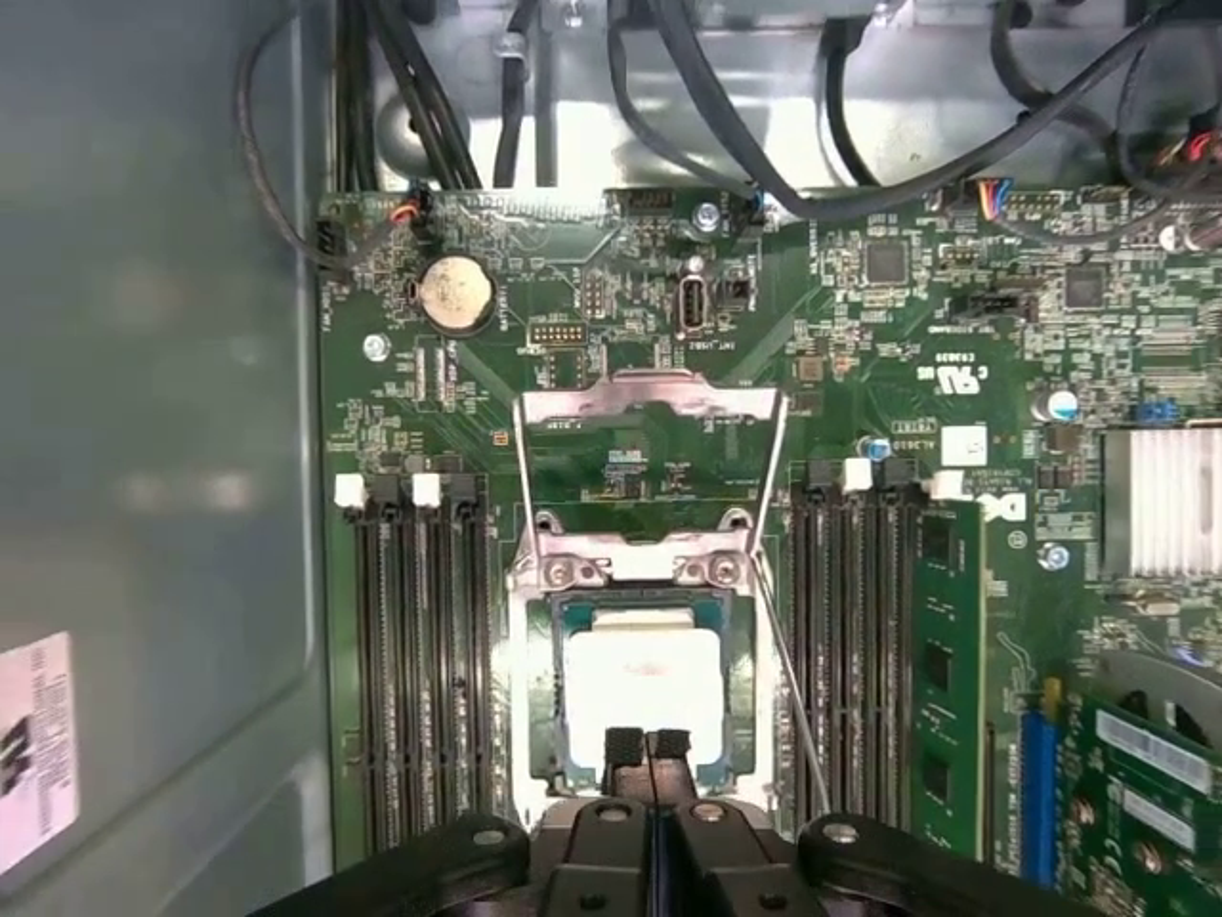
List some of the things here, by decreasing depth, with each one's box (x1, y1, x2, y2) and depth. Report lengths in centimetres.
- black cable: [607, 21, 754, 199]; 22.9 cm
- black cable: [493, 0, 538, 187]; 22.8 cm
- black cable: [332, 0, 355, 193]; 22.7 cm
- black cable: [361, 0, 464, 189]; 22.3 cm
- black cable: [821, 17, 880, 187]; 22.3 cm
- black cable: [399, 17, 483, 189]; 22.2 cm
- black cable: [993, 201, 1172, 246]; 21.5 cm
- green expansion card: [319, 189, 1222, 915]; 21.4 cm
- silver heat sink: [1104, 428, 1222, 577]; 21.1 cm
- black cable: [1117, 29, 1222, 204]; 20.8 cm
- black cable: [989, 0, 1119, 174]; 20.4 cm
- black cable: [235, 8, 395, 271]; 17.4 cm
- black cable: [649, 0, 1184, 222]; 15.2 cm

